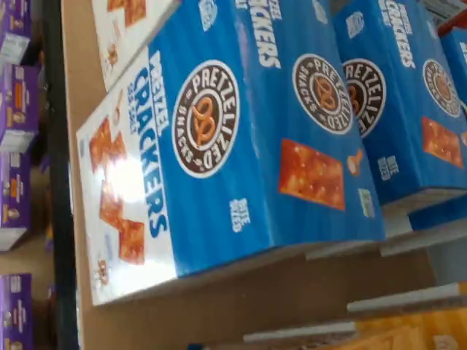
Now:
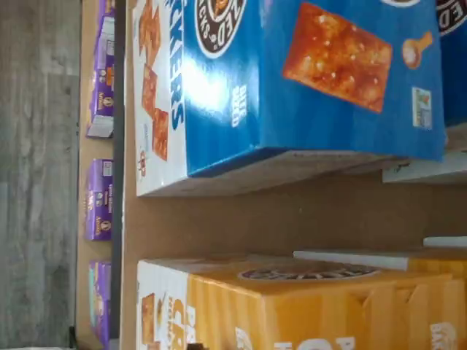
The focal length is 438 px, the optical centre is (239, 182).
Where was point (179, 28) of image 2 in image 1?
[154, 153]
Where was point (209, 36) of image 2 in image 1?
[192, 160]
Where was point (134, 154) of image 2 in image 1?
[87, 263]
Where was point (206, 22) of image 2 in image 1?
[188, 149]
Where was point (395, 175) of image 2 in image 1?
[318, 253]
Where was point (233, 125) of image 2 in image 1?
[235, 230]
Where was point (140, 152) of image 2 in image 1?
[98, 262]
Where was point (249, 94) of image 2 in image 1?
[250, 206]
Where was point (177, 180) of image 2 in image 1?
[160, 282]
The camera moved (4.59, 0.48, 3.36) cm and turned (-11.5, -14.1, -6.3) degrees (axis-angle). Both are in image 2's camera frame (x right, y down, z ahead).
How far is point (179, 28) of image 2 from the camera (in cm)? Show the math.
Match in image 1: (154, 153)
Lens distortion: small
With the camera's turn undone = (154, 153) rotated by (11.5, 14.1, 6.3) degrees = (271, 60)
Parallax in x = 271 - 179 = 92 px
Pixels from centre = 271 - 239 = 32 px
Depth = (focal length × move right - pixels from centre × move ahead) / parallax = (438 × 4.59 - 32 × 3.36) / 92 = (2010.42 - 107.52) / 92 = 1902.9 / 92 = 20.7 cm
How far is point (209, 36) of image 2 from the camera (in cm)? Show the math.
Match in image 1: (192, 160)
Lens distortion: small
With the camera's turn undone = (192, 160) rotated by (11.5, 14.1, 6.3) degrees = (309, 70)
Parallax in x = 309 - 209 = 100 px
Pixels from centre = 309 - 239 = 70 px
Depth = (focal length × move right - pixels from centre × move ahead) / parallax = (438 × 4.59 - 70 × 3.36) / 100 = (2010.42 - 235.2) / 100 = 1775.22 / 100 = 17.8 cm
